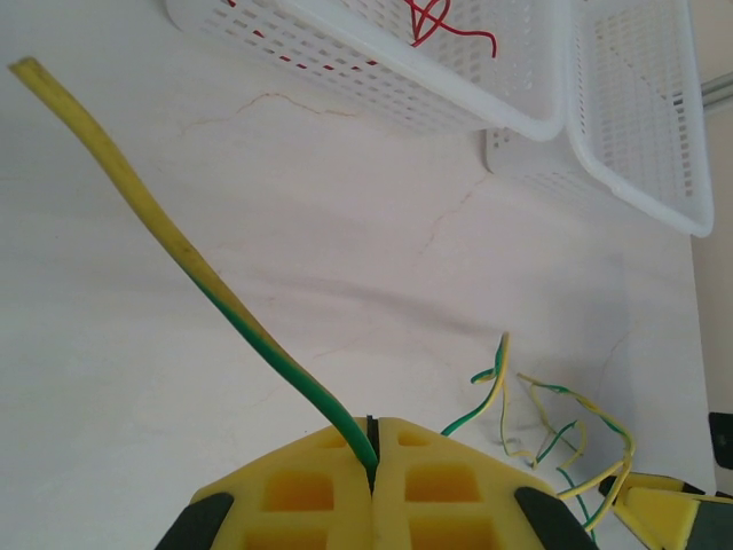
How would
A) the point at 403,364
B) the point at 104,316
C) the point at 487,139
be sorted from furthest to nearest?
1. the point at 487,139
2. the point at 403,364
3. the point at 104,316

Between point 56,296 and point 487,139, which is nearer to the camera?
point 56,296

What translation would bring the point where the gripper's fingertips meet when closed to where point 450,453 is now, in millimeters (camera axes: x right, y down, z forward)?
(12, -5, -20)

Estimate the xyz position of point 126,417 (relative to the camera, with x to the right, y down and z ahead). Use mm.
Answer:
(-114, 68, 211)

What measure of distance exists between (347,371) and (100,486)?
14.2cm

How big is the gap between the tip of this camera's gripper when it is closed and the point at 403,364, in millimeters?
225

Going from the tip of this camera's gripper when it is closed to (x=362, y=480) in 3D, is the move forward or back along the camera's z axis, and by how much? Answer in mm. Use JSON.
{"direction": "back", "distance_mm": 27}

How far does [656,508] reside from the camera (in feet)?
0.943

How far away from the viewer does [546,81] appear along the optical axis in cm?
29.3

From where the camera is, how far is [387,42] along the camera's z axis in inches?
7.90

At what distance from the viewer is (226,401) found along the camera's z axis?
9.44 inches

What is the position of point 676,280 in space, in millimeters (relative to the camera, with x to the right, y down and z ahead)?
(438, 8, 631)

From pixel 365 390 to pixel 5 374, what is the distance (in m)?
0.188

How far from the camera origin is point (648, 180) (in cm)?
47.5

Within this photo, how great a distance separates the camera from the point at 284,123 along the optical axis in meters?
0.286

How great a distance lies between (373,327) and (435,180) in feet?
0.441

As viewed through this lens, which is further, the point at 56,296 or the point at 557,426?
the point at 557,426

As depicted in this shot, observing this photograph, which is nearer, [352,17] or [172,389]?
[352,17]

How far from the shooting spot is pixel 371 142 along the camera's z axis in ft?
1.073

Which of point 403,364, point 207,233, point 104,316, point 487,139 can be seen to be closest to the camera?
point 104,316

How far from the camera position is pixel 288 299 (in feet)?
0.886

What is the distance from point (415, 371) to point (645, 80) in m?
0.437

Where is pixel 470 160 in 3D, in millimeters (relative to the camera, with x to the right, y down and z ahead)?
(90, -99, 391)

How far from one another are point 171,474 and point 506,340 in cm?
27.5

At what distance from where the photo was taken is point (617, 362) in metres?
0.497

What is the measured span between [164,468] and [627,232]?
0.563 meters

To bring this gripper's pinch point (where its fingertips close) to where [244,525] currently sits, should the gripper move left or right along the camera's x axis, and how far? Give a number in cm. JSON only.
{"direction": "left", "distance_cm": 1.7}
